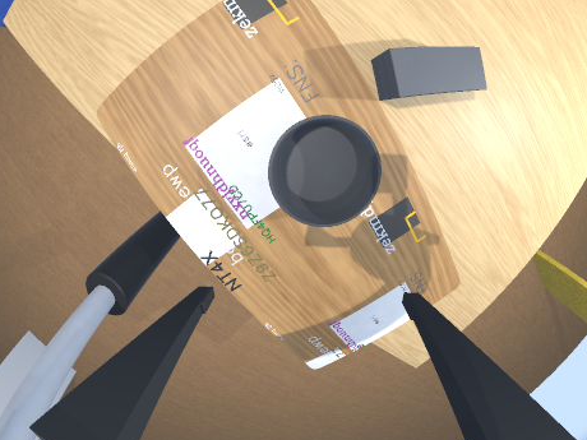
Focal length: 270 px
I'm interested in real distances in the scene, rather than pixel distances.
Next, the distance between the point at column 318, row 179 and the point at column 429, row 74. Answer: 18.6 cm.
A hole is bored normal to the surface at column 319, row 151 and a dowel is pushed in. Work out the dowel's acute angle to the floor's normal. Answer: 0 deg.
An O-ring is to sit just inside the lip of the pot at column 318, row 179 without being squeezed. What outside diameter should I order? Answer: 11.6 cm.
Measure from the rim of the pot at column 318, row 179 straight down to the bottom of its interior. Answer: 5.7 cm.
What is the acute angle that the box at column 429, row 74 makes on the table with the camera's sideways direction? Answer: 14 deg.
